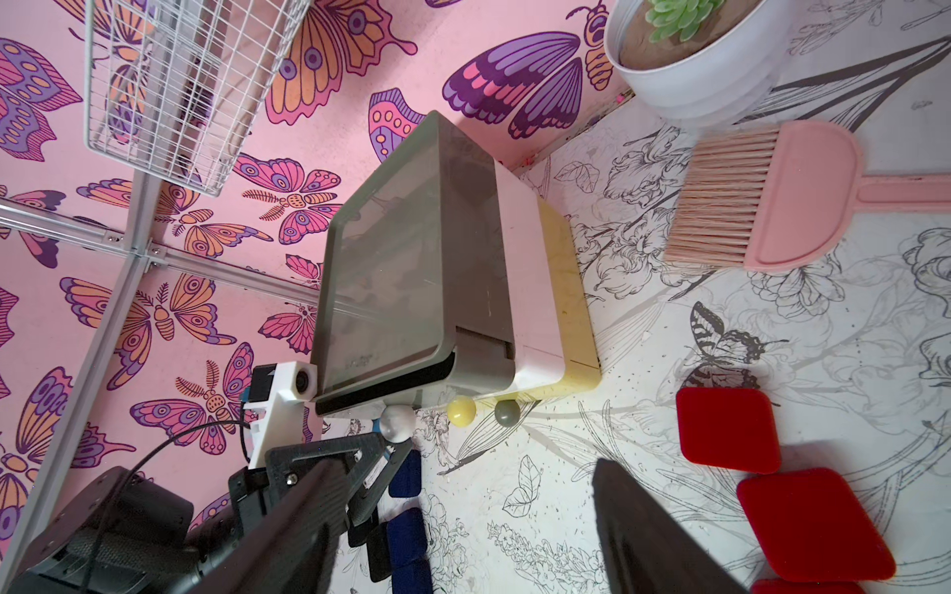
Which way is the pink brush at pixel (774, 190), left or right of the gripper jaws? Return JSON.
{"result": "right"}

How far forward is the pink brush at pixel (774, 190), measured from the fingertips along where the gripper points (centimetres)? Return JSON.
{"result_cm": 21.6}

